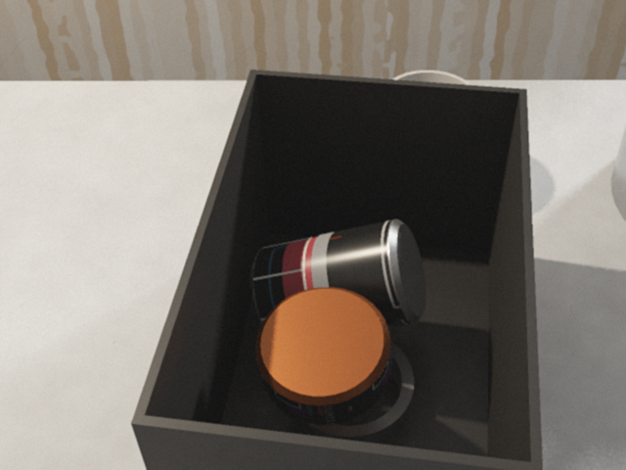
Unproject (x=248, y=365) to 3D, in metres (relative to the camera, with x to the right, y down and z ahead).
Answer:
(-0.049, 0.099, 0.644)

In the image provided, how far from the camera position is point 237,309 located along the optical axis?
63.1 centimetres

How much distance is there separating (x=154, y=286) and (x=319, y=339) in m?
0.223

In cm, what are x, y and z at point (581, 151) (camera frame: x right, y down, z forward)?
(25.7, -8.0, 81.1)

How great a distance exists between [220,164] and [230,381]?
0.173m

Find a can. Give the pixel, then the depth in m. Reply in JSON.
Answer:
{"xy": [324, 355], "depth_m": 0.521}

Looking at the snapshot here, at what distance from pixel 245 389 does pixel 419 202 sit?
205 mm

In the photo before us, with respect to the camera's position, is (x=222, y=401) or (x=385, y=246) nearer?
(x=385, y=246)

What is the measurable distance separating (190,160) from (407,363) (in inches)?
12.57

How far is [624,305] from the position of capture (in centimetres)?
68.1

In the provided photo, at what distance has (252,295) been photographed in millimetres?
597

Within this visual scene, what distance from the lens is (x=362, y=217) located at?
0.710 m

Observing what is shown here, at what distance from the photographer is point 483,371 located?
636 mm

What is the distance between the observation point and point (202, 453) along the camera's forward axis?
43.1cm

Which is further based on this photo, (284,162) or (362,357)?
(284,162)

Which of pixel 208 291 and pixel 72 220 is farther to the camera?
pixel 72 220

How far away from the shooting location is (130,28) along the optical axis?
1201mm

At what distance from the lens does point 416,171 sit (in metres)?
0.665
